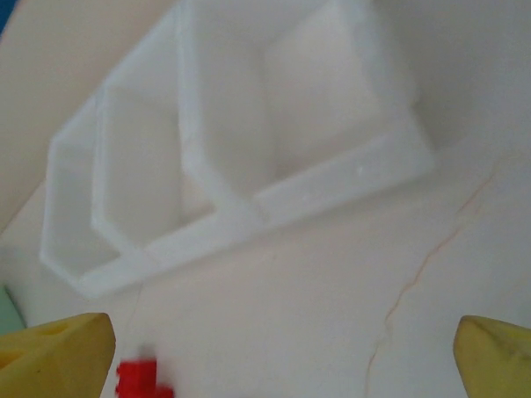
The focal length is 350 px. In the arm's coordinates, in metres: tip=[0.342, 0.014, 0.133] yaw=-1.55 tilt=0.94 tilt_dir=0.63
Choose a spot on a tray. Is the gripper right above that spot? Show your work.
Tray: pixel (264, 208)
Going straight down, the gripper lands at: (420, 315)
Offset right in the picture: about -0.070 m
Offset up in the picture: about 0.059 m
Picture right, in the arm's axes = (cos(yaw), sin(yaw)) = (cos(-1.55), sin(-1.55)) = (0.021, -1.000)
Picture up, in the arm's axes = (-sin(yaw), cos(yaw)) = (1.000, 0.021)
Move = offset right * picture right + offset up * picture up = -0.070 * (0.021, -1.000) + 0.059 * (1.000, 0.021) = (0.058, 0.071) m
Target = tip + move = (0.342, 0.014) + (0.058, 0.071) = (0.400, 0.085) m
Distance to move = sqrt(0.058^2 + 0.071^2) = 0.092 m
Lined up (within 0.02 m)? 0.092 >= 0.02, so no
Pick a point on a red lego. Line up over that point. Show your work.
Red lego: pixel (141, 388)
Going straight down, the gripper lands at: (420, 315)
Offset right in the picture: about -0.240 m
Offset up in the picture: about -0.071 m
Picture right, in the arm's axes = (cos(yaw), sin(yaw)) = (cos(-1.55), sin(-1.55)) = (0.021, -1.000)
Picture up, in the arm's axes = (-sin(yaw), cos(yaw)) = (1.000, 0.021)
Move = offset right * picture right + offset up * picture up = -0.240 * (0.021, -1.000) + (-0.071) * (1.000, 0.021) = (-0.076, 0.239) m
Target = tip + move = (0.342, 0.014) + (-0.076, 0.239) = (0.266, 0.253) m
Distance to move = sqrt((-0.076)^2 + 0.239^2) = 0.251 m
Lined up before moving (within 0.02 m)? 0.251 >= 0.02, so no
